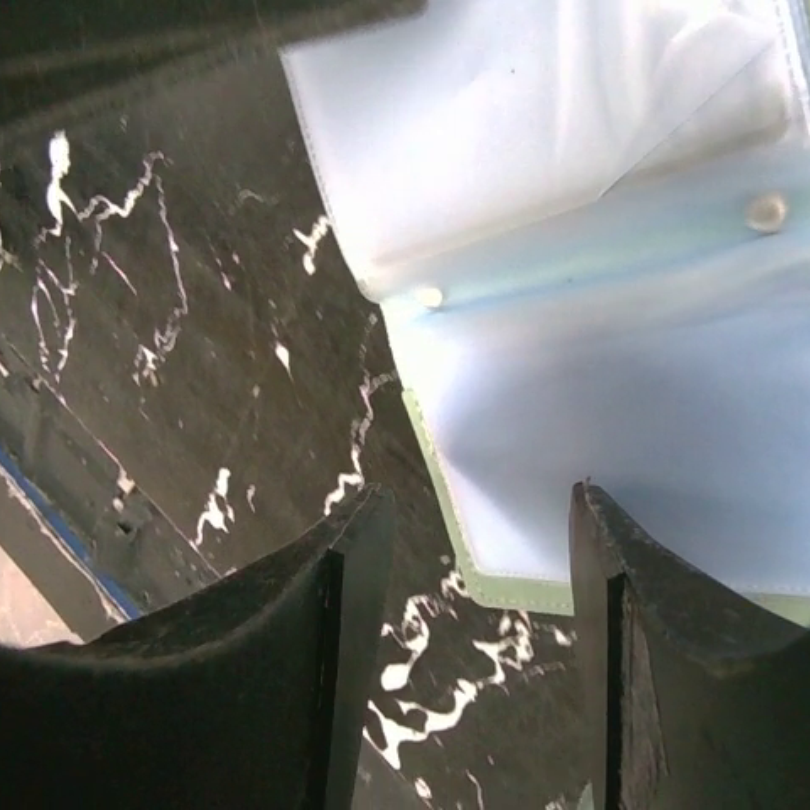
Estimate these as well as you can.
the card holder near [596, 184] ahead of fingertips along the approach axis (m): 0.03
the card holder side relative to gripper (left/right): right
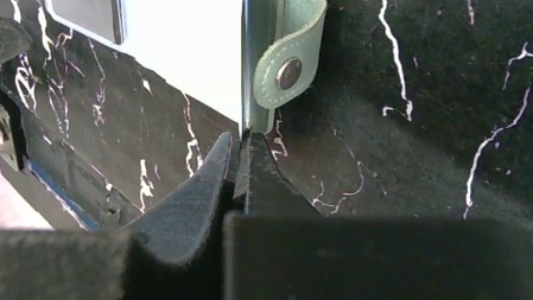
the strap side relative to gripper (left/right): right
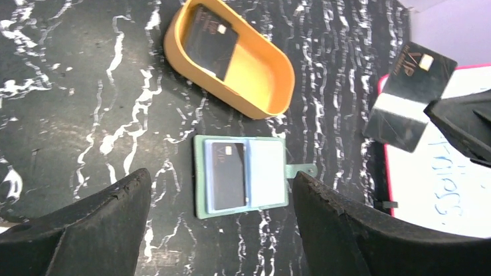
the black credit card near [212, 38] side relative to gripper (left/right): left
